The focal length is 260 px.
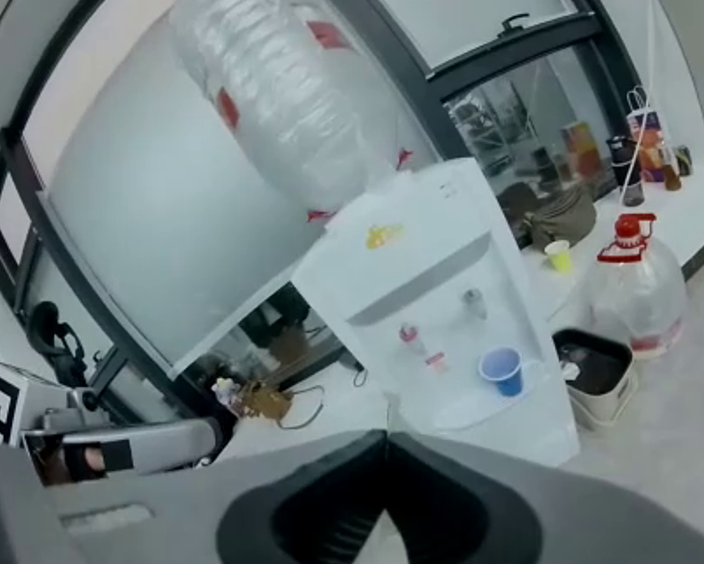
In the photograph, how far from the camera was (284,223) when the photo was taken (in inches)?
39.23

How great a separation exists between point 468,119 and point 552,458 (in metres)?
1.185

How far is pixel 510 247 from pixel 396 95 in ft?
2.431

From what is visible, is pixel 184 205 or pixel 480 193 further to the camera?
pixel 184 205

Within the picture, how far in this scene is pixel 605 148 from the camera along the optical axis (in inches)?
34.92

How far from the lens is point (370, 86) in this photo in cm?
35.1

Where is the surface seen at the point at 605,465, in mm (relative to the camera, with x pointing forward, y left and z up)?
(437, -687, -499)

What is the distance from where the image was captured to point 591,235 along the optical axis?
689 mm

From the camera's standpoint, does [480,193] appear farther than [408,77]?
No

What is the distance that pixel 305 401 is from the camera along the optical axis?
101.1 centimetres

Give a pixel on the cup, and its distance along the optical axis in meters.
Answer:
(501, 373), 0.389 meters

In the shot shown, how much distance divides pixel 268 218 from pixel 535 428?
3.487ft

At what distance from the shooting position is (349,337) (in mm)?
403

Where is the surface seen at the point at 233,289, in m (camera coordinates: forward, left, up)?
(1.105, 0.508, -0.029)

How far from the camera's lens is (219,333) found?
1172 mm

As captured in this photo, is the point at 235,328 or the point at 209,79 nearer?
the point at 209,79

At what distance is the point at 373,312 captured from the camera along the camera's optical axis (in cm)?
40.2

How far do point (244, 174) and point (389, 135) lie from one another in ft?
2.452
